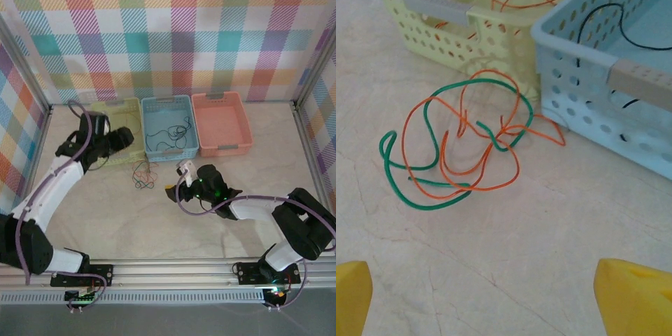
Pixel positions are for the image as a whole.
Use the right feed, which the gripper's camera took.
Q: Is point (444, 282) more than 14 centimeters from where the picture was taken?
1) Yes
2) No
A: 1)
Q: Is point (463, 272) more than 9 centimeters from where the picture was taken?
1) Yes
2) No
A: 1)
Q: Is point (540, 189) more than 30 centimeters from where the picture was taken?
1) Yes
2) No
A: 2)
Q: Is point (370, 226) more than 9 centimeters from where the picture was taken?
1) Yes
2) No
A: 1)
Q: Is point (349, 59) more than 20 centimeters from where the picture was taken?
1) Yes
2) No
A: 1)
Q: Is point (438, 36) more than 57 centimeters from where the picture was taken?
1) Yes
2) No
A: 2)
